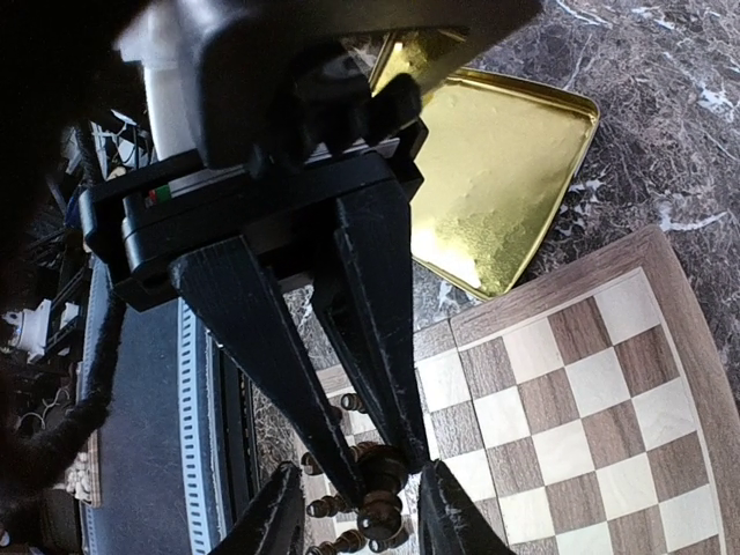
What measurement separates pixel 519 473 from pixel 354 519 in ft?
0.390

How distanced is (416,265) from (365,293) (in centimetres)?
20.9

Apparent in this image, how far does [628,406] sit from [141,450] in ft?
1.747

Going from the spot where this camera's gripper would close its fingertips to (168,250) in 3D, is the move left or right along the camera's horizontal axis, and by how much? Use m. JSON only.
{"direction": "left", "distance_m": 0.042}

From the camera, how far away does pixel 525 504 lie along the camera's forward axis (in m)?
0.184

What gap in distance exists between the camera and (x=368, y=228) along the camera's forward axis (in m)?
0.096

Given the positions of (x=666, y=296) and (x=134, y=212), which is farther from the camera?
(x=666, y=296)

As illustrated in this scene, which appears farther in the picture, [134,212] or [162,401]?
[162,401]

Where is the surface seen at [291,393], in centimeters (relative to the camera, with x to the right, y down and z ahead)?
(-1.6, 2.7, 8.8)

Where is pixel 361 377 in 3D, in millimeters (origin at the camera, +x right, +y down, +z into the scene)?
(1, 31, 122)

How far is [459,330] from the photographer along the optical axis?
0.239 meters

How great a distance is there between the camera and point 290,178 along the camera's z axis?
0.301 ft

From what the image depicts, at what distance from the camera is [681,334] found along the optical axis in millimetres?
160

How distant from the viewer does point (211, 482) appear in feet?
1.153

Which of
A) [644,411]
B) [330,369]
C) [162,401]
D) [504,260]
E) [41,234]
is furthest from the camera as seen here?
[41,234]

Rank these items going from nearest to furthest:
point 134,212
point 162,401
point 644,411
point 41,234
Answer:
point 134,212 → point 644,411 → point 162,401 → point 41,234

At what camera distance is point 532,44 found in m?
0.292

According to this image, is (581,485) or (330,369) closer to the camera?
(581,485)

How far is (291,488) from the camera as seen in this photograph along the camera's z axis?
0.082 meters

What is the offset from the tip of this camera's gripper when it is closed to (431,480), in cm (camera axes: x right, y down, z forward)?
(1.6, -0.6, -1.1)

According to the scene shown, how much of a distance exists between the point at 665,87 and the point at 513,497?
1.013 feet

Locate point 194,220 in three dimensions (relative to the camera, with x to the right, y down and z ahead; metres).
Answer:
(-0.037, -0.013, 0.083)

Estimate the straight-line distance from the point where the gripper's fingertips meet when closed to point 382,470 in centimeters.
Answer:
0.8

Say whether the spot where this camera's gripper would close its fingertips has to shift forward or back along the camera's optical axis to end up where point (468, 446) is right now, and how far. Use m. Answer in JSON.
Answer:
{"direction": "forward", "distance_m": 0.121}

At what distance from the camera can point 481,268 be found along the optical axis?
26.7 centimetres

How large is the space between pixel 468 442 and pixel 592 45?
0.327m

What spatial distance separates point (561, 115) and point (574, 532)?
0.283m
